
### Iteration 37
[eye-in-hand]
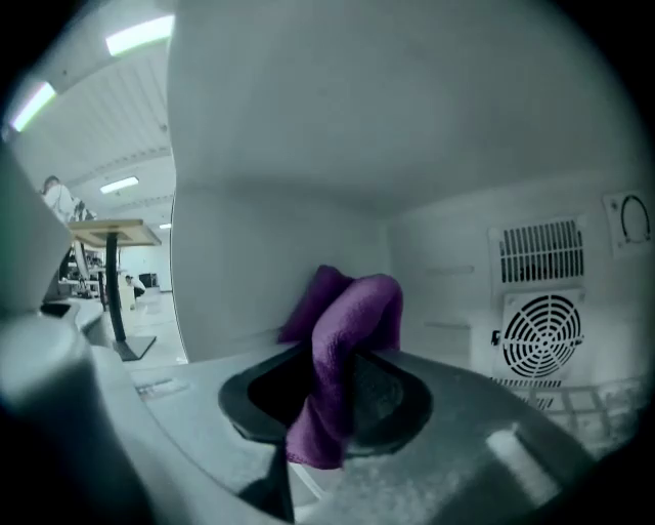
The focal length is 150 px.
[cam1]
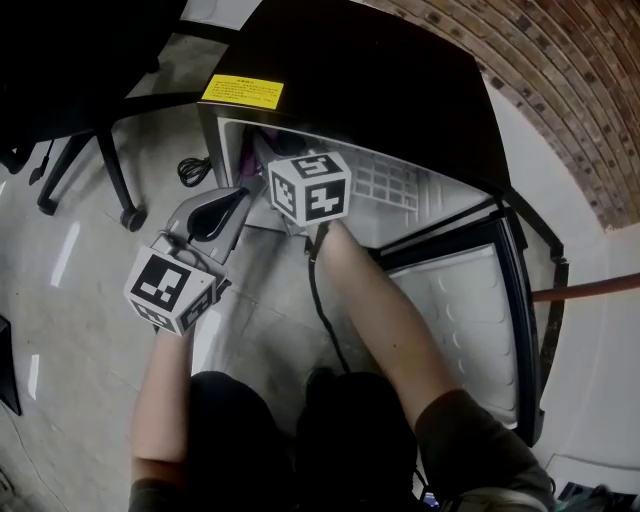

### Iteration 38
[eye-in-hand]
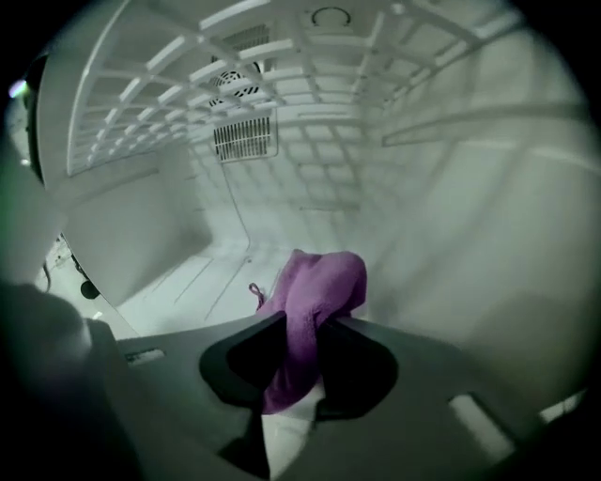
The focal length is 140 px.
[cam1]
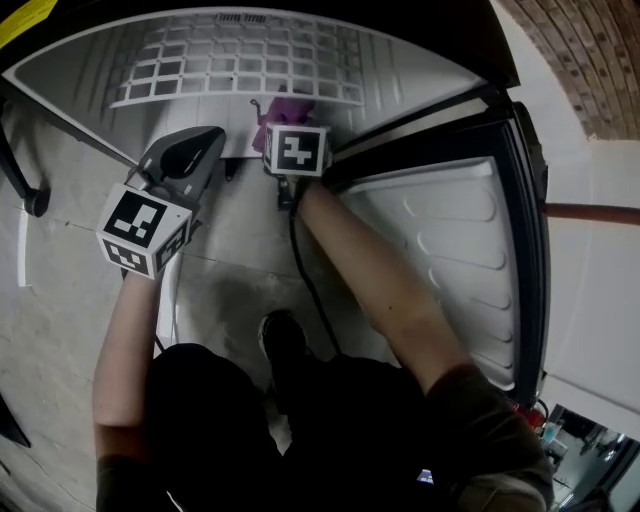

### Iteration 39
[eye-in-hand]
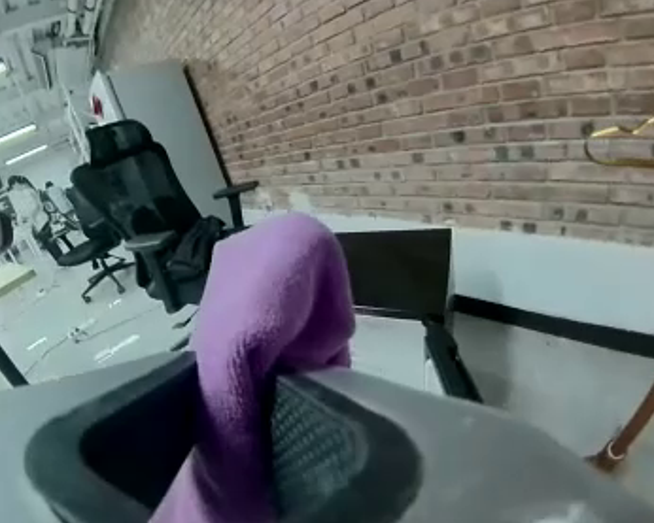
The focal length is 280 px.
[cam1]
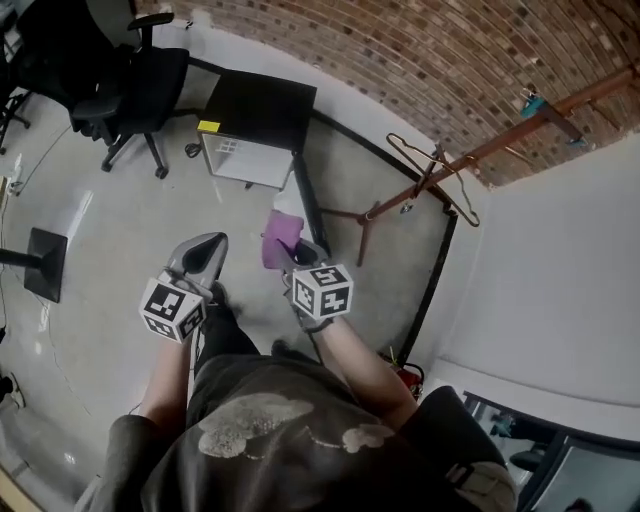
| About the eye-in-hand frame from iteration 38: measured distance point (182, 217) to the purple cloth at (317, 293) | 31.1 centimeters. |
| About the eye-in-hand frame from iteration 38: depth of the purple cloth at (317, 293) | 9.0 centimeters. |
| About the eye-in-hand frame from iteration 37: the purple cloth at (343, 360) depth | 8.4 centimeters. |
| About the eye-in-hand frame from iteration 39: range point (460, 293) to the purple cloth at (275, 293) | 122.2 centimeters. |
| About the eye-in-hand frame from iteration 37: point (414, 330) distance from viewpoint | 16.5 centimeters. |
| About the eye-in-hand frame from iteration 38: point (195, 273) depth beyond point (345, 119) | 8.2 centimeters. |
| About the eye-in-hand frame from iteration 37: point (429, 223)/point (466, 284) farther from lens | Point (429, 223). |
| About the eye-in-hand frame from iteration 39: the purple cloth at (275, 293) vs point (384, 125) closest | The purple cloth at (275, 293). |
